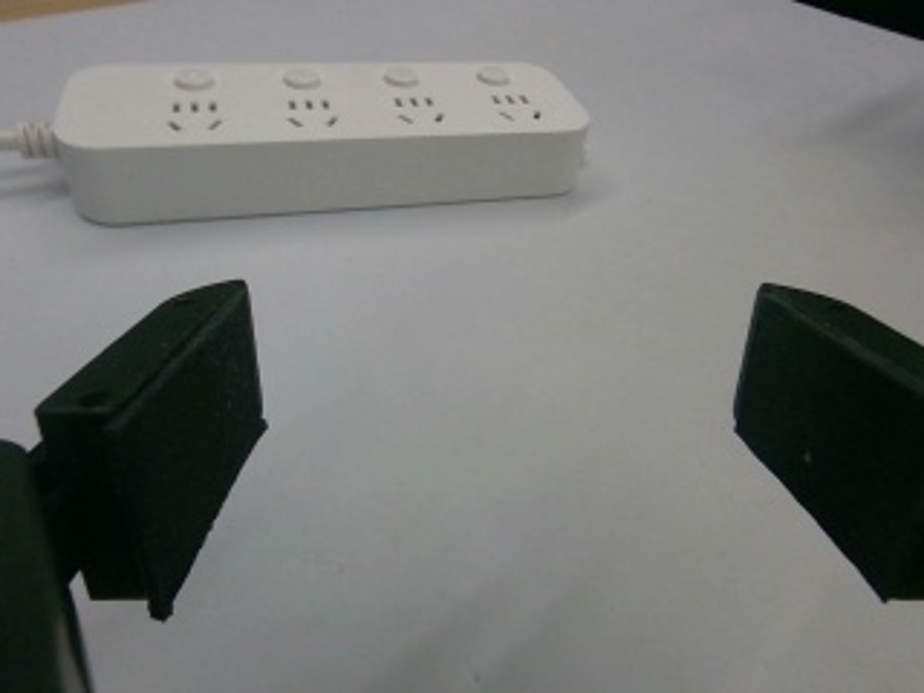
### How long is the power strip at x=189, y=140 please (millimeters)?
197 millimetres

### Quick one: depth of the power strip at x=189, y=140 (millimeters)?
218 millimetres

